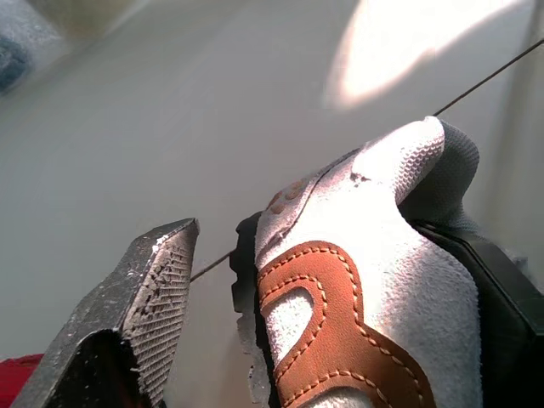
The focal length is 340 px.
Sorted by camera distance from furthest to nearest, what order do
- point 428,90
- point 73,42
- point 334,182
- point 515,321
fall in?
1. point 73,42
2. point 428,90
3. point 334,182
4. point 515,321

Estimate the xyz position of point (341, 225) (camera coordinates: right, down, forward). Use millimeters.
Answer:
(15, 5, 75)

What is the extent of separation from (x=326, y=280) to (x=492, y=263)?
34 mm

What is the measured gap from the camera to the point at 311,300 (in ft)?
0.234

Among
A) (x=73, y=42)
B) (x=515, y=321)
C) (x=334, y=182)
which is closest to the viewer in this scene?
(x=515, y=321)

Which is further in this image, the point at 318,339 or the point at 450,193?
the point at 450,193

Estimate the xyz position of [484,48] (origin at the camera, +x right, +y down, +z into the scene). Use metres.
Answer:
(0.092, -0.067, 0.144)

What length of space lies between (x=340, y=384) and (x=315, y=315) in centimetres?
1.3

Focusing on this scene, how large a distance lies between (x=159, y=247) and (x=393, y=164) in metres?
0.058

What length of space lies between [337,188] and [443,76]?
10.0 cm

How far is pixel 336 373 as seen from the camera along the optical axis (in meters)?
0.062

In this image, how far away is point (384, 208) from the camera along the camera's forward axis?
0.241ft

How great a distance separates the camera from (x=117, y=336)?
59 millimetres

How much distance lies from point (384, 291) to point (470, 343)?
0.017 metres

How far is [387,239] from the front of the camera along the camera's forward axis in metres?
0.069

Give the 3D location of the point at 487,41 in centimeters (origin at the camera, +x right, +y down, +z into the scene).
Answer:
(9.4, -7.1, 14.6)

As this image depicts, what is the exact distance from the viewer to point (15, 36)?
0.860ft

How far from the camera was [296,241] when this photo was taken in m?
0.079

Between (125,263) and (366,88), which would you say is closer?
(125,263)

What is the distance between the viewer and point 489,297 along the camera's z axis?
0.065 meters

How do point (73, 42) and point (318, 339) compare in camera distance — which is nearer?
point (318, 339)

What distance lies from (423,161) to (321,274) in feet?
0.124

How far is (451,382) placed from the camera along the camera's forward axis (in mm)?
56
